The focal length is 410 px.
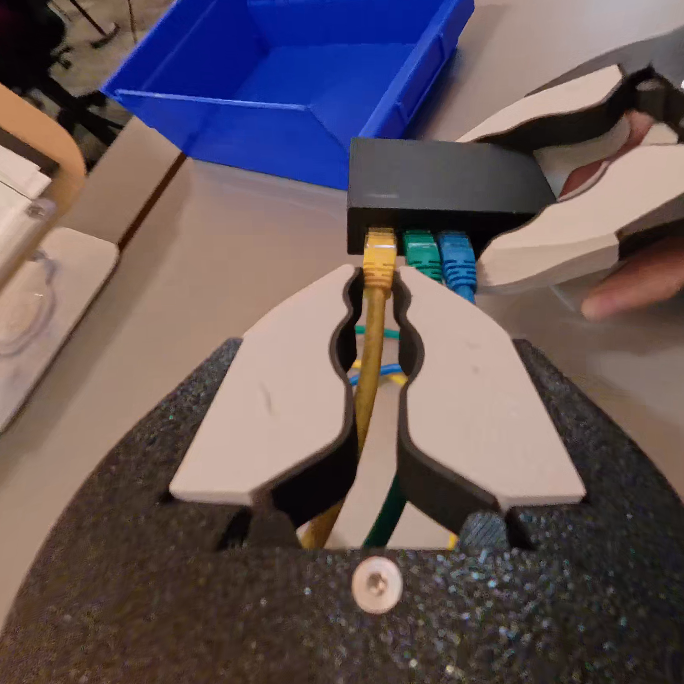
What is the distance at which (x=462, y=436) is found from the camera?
0.236ft

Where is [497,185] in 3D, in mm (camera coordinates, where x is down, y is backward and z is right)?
(-63, -153, 63)

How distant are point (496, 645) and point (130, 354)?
16.33 inches

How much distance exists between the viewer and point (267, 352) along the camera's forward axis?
0.093m

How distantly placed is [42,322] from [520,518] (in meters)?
0.539

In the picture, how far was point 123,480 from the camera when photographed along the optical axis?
7.0 centimetres

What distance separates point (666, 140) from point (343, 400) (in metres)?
0.175

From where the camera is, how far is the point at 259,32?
1.570 feet

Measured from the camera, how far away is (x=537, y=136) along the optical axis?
0.559ft

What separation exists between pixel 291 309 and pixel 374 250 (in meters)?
0.053

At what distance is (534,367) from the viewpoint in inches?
3.28

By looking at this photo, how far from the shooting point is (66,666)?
0.049 meters

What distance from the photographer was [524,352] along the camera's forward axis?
0.087 metres

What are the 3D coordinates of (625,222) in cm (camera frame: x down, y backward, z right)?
(-3.9, -12.0, 9.2)

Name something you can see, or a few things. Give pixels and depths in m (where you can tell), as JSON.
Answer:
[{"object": "blue bin", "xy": [315, 71], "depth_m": 0.439}, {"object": "yellow cord", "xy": [375, 323]}]
